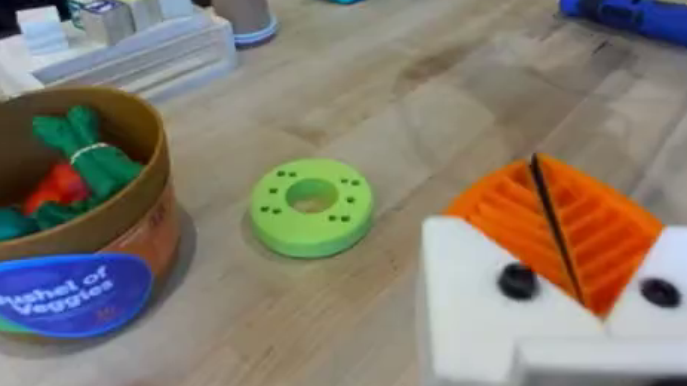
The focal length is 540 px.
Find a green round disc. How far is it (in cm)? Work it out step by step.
Pixel: (313, 198)
Edge pixels: (251, 208), (373, 208)
Size in the image = 373 - 251 = 122 px
Actual size: about 8.5 cm
Distance from the camera = focal length * actual size / size in the image = 540 * 8.5 / 122 = 37.6 cm
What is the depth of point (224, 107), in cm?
51.0
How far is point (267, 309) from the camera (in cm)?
33.6
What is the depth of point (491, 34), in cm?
65.4
